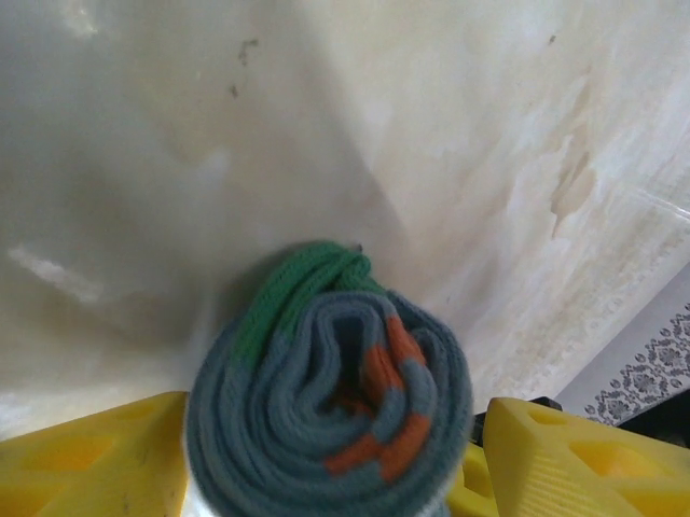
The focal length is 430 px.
- camera-nearest of the point at (626, 18) and the point at (686, 169): point at (626, 18)
- farther from viewpoint the point at (327, 234) vs the point at (680, 153): point at (680, 153)
- d(the point at (327, 234), the point at (644, 421)) (cm): 75.4
- the point at (588, 270) to the point at (331, 69) depth separation (cm): 20.0
- 3D distance between the point at (680, 153) and the point at (626, 18) (cm): 17.0
- straight-line distance the point at (588, 270) to the point at (331, 69) (cm): 25.9
- sensor-to-point at (644, 421) distance (cm): 63.2
